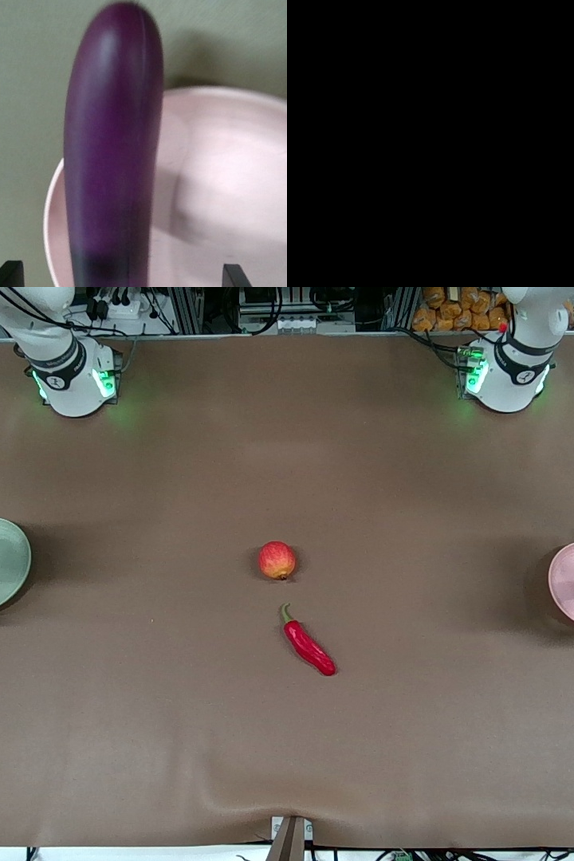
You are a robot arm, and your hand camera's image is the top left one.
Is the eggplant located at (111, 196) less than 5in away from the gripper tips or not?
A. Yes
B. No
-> A. Yes
